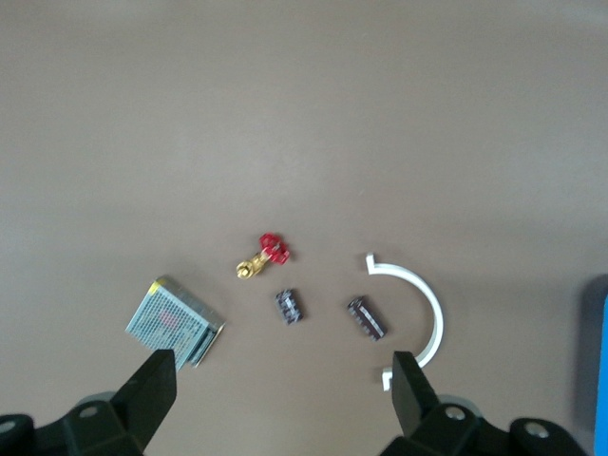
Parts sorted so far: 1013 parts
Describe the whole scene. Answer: Several small parts lie spread out on a plain greyish-beige surface, including a perforated metal box, a red and gold connector-like piece, two dark cylinders and a curved handle-like piece. Two black gripper fingers reach in from the bottom of the picture, and part of a blue object shows at the right edge.
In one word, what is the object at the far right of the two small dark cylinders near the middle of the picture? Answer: Capacitor
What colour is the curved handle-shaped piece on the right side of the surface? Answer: The curved piece is white.
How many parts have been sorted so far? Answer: So far, 1013 parts have been sorted.
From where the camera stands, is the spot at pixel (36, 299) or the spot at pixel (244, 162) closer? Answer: spot at pixel (244, 162)
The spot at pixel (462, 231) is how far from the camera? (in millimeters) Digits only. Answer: 509
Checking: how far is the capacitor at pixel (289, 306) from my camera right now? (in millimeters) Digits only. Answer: 543
